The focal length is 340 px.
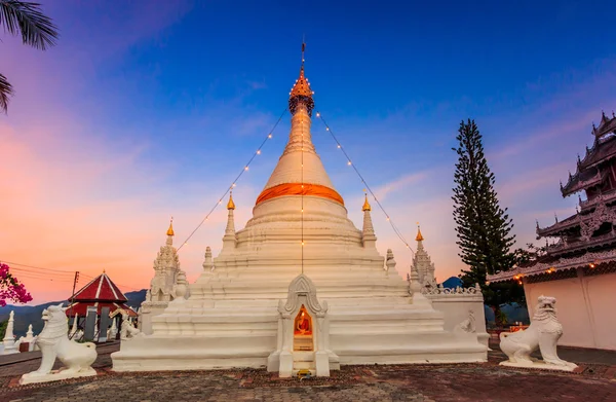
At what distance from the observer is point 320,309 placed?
909 centimetres

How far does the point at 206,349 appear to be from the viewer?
9812 mm

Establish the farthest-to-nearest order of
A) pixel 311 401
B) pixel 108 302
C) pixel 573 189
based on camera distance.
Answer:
pixel 108 302, pixel 573 189, pixel 311 401

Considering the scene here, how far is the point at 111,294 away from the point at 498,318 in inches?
1200

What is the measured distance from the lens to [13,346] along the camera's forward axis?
17078mm

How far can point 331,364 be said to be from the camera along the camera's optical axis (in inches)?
344

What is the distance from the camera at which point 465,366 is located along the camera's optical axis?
926cm

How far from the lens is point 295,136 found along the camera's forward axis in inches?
789

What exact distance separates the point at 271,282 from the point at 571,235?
13.8 m

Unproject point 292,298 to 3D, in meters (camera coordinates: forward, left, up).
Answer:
(9.26, 0.43, -2.66)

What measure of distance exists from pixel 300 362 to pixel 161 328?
15.8ft

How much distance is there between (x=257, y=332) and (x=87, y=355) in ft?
14.5

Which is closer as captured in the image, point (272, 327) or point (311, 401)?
point (311, 401)

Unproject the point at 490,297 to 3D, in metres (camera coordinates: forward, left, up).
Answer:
(23.12, -12.41, -6.57)

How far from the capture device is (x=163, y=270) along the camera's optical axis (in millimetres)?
20281

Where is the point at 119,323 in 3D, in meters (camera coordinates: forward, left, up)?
(29.31, 16.26, -10.55)

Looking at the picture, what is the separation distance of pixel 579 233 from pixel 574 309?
3.46m

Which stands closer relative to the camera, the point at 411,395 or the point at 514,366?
the point at 411,395

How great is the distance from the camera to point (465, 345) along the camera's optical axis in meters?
9.95

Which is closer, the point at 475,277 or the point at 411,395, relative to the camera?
the point at 411,395

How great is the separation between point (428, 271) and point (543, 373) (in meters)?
12.9

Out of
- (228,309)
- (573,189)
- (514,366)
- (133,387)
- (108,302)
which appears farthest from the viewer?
(108,302)

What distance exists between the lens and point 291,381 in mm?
7586
